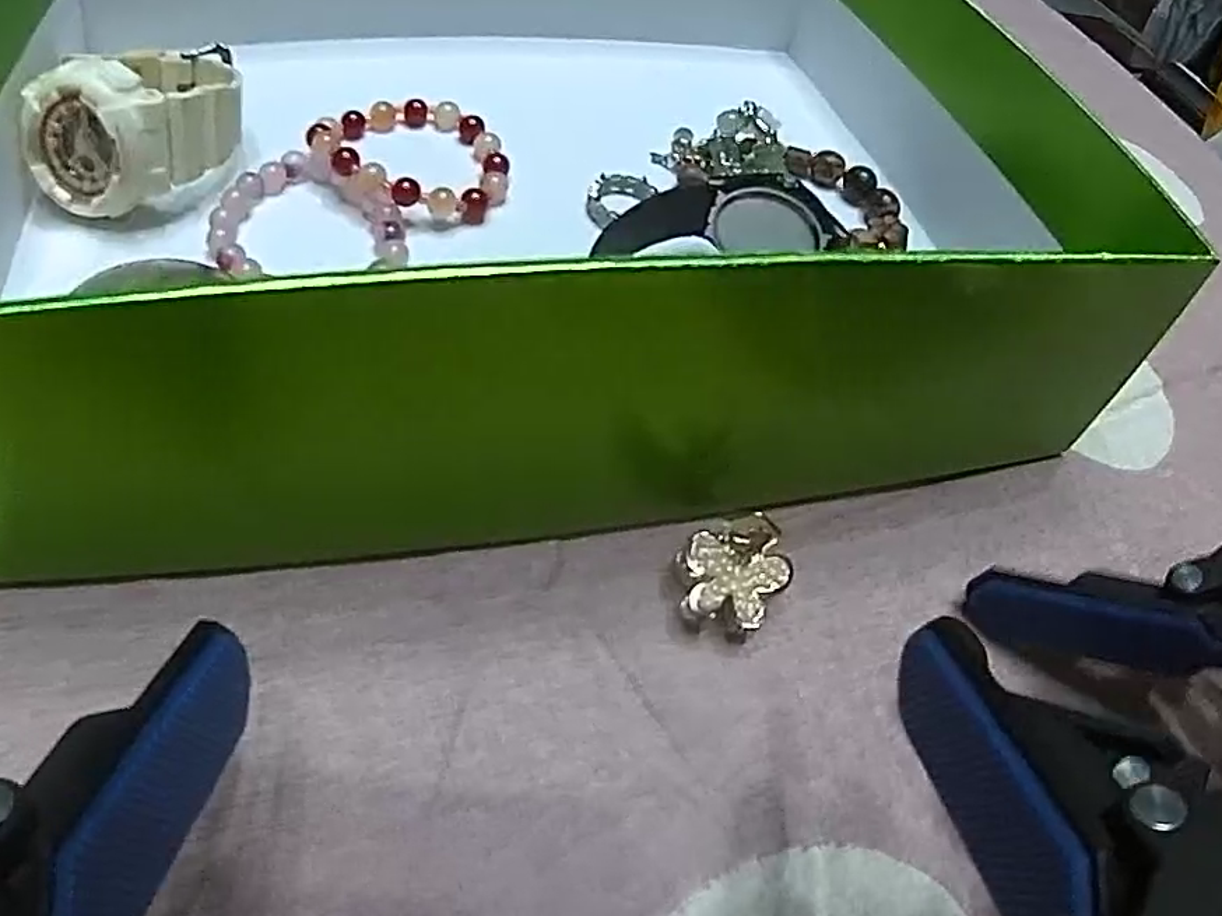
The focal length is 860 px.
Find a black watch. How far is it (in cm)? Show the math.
Position in the image: (745, 211)
Endpoints: (617, 217), (830, 213)
Apparent span = √((830 − 617)² + (217 − 213)²) = 213 px
Real span ≈ 5.3 cm
Depth = focal length × real span / apparent span = 860 × 5.3 / 213 = 21.4 cm
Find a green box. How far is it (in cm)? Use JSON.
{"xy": [488, 402], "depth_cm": 12.8}
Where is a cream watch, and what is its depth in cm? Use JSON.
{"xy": [116, 136], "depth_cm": 18.0}
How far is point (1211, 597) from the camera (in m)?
0.133
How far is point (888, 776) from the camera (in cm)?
14.5
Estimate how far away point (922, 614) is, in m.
0.169
